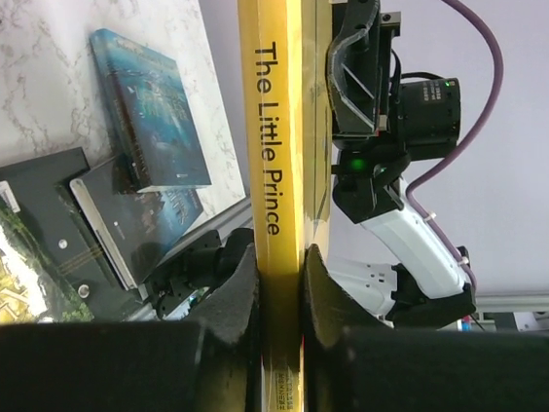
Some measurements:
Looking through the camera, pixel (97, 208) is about 17 inches away.
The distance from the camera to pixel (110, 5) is 22 inches.
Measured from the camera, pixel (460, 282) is 19 inches away.
